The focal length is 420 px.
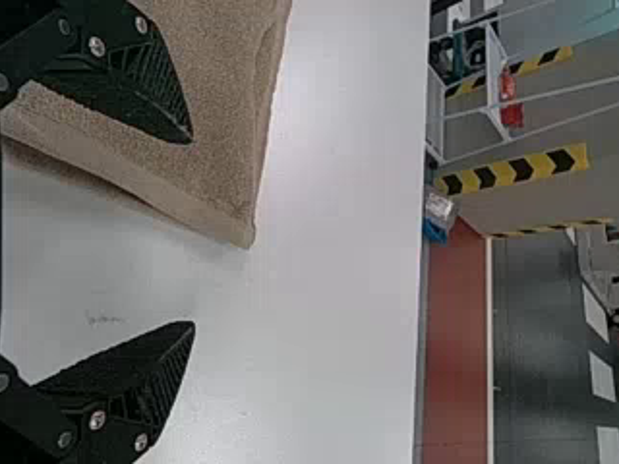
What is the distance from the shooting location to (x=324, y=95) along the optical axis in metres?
0.392

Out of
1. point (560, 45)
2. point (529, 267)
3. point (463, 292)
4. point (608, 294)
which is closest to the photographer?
point (560, 45)

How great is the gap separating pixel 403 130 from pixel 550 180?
1.902 meters

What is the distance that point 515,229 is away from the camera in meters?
2.631

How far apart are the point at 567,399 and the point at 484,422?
234.3 cm

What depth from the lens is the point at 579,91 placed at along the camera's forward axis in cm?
194.3

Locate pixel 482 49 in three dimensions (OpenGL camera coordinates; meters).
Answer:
(1.074, 1.136, -2.492)

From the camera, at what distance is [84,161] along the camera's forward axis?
21.0 cm

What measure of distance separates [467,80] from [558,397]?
3236 millimetres

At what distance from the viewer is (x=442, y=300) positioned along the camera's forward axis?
7.573ft

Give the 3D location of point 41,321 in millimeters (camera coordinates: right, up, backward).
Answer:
(-122, -41, -205)

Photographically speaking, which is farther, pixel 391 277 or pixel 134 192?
pixel 391 277

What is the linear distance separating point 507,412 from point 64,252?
10.713 feet

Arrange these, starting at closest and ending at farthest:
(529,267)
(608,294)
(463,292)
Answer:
(463,292), (529,267), (608,294)

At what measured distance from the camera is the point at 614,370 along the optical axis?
6.632 metres

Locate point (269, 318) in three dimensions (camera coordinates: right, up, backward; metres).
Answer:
(-0.027, -0.062, -0.306)

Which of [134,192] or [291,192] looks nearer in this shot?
[134,192]

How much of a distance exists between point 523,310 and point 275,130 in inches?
144.47

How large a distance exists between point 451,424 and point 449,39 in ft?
7.628

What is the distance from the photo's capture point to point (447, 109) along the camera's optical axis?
8.101ft

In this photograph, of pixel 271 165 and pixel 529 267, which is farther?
pixel 529 267

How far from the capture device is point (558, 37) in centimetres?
212.9

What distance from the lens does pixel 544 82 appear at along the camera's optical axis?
2.094 m
